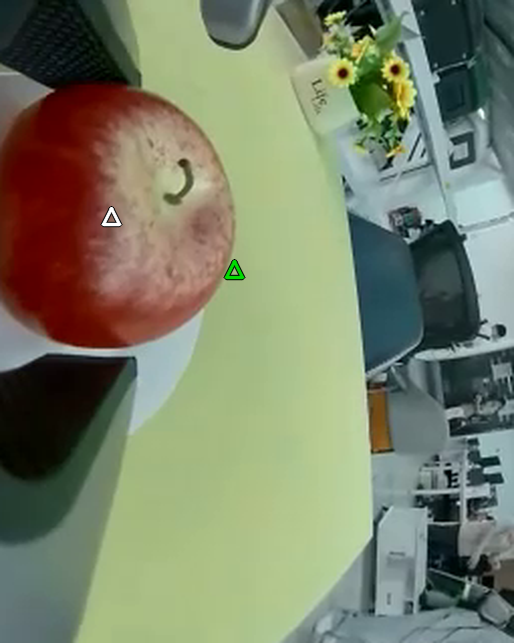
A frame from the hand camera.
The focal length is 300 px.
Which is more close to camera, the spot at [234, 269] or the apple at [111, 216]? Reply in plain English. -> Measured from the camera, the closer of the spot at [234, 269] and the apple at [111, 216] is the apple at [111, 216].
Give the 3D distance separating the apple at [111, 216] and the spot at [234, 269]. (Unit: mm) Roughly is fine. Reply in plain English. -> Going straight from the apple at [111, 216] to the spot at [234, 269] covers 175 mm.
